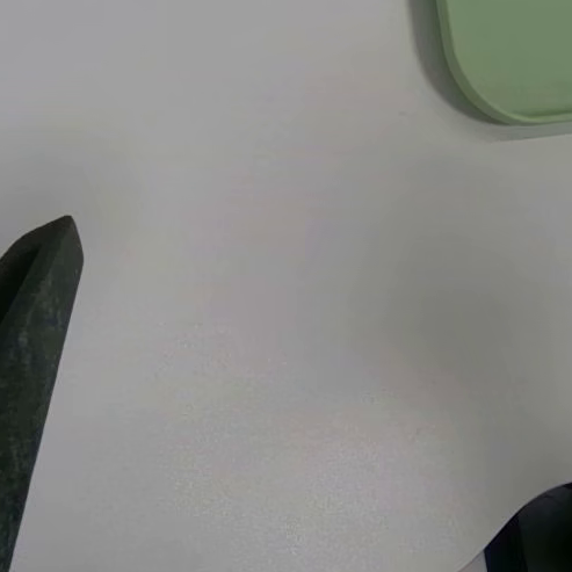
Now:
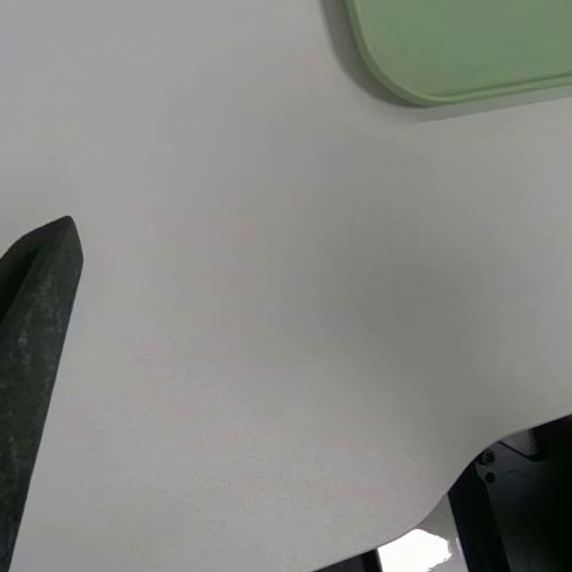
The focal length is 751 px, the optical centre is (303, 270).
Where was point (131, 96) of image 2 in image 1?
[193, 89]
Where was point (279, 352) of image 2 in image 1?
[327, 380]
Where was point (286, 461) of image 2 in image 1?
[324, 497]
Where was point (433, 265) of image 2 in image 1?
[499, 298]
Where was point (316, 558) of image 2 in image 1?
out of view
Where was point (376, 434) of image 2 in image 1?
[421, 475]
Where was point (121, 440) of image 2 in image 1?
[153, 463]
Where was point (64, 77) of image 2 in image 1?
[122, 62]
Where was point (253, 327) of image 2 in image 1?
[302, 352]
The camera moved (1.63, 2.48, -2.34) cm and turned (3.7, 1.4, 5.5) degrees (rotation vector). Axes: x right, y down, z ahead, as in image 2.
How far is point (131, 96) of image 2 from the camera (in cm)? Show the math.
Same point in image 1: (193, 89)
Lens distortion: small
Without the rotation = (193, 89) rotated by (-3.7, -1.4, -5.5) degrees = (161, 151)
Parallax in y = 151 - 96 = 55 px
Pixels from centre = 151 - 270 = -119 px
Depth = (focal length * move down - pixels from centre * move ahead) / parallax = (751 * 2.48 - (-119) * (-2.34)) / 55 = (1862.48 - 278.46) / 55 = 1584.02 / 55 = 28.8 cm
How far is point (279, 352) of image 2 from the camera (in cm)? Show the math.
Same point in image 1: (327, 380)
Lens distortion: small
Without the rotation = (327, 380) rotated by (-3.7, -1.4, -5.5) degrees = (322, 428)
Parallax in y = 428 - 352 = 76 px
Pixels from centre = 428 - 270 = 158 px
Depth = (focal length * move down - pixels from centre * move ahead) / parallax = (751 * 2.48 - 158 * (-2.34)) / 76 = (1862.48 - (-369.72)) / 76 = 2232.2 / 76 = 29.4 cm
